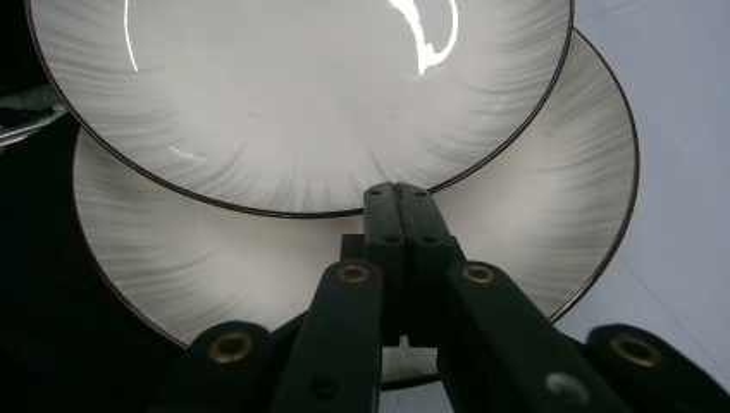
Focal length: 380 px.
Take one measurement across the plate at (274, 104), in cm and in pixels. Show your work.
Physical span ≈ 15.0 cm
Edge pixels: (71, 108), (538, 108)
Span in pixels = 538 - 71 = 467 px
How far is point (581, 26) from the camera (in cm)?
20.6
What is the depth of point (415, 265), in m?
0.07
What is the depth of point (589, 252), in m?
0.10
